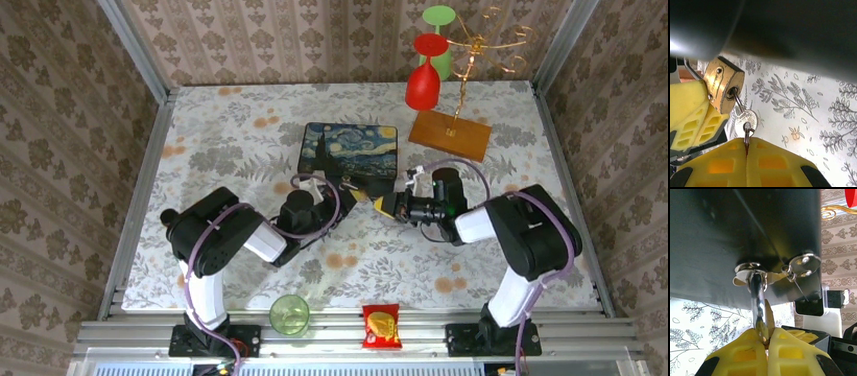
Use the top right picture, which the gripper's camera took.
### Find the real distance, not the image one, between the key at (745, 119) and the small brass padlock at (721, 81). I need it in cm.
Roughly 2.6 cm.

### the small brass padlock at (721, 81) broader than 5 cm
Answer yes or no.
no

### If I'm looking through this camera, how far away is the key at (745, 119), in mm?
The key at (745, 119) sits about 103 mm away.

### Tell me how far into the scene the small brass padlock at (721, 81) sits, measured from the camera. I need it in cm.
It's about 10.5 cm away.

